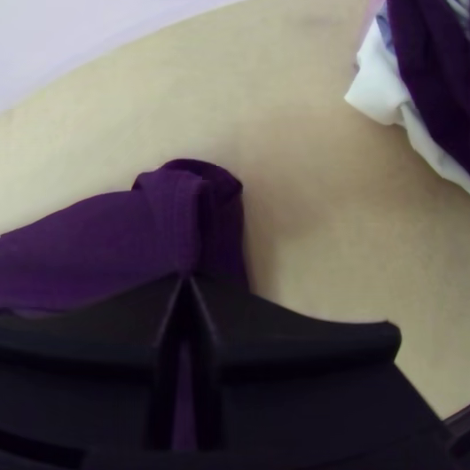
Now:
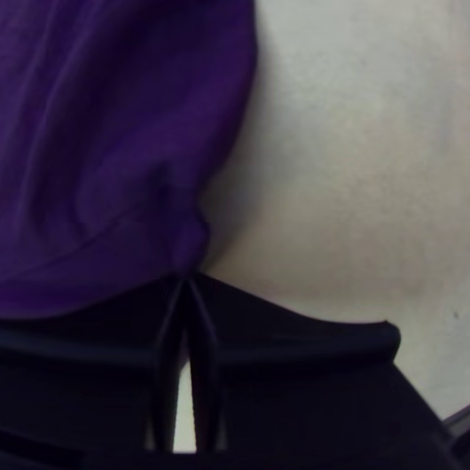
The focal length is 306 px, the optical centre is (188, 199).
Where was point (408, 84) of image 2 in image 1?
out of view
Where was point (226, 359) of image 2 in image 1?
on the gripper
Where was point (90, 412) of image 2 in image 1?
on the gripper
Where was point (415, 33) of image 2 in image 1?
out of view
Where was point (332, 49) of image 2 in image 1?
out of view
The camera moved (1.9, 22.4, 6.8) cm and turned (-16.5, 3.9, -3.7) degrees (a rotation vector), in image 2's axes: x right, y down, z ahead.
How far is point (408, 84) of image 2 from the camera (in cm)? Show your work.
Same point in image 1: out of view, so can't triangulate
Depth by eye ≈ 8.5 cm
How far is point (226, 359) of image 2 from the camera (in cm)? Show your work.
Same point in image 1: it moves with the camera, so can't triangulate
Depth by eye ≈ 3.8 cm
